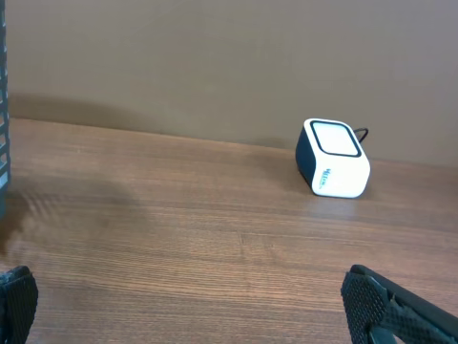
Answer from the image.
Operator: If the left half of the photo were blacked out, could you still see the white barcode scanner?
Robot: yes
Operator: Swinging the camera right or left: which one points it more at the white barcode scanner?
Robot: right
